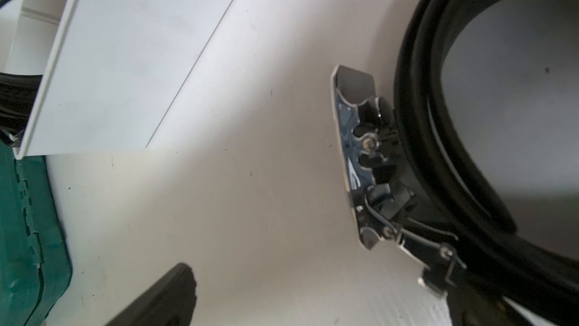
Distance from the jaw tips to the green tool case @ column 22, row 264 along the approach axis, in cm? Approx. 12.8 cm.
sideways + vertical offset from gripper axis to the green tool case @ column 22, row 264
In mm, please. Left by 332 mm; down by 161 mm.
